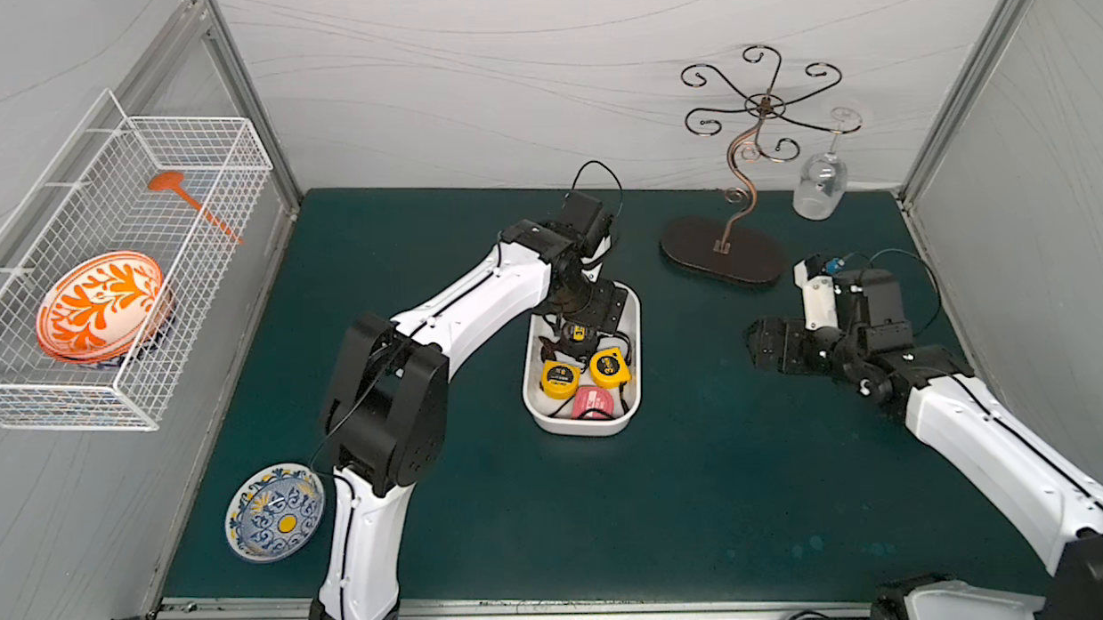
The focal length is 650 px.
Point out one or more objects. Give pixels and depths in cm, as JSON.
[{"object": "copper scroll glass stand", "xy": [699, 245], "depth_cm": 113.6}, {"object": "clear wine glass", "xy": [823, 181], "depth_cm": 96.6}, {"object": "right base cable", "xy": [797, 613], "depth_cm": 76.0}]
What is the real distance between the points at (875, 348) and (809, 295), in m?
0.137
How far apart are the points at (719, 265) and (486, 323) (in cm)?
62.4
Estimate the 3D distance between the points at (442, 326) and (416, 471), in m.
0.122
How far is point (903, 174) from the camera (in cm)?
125.1
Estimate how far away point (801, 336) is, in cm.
78.0
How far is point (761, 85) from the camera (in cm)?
94.6
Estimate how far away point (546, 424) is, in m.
0.898
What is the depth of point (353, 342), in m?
0.544
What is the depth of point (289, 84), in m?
1.069
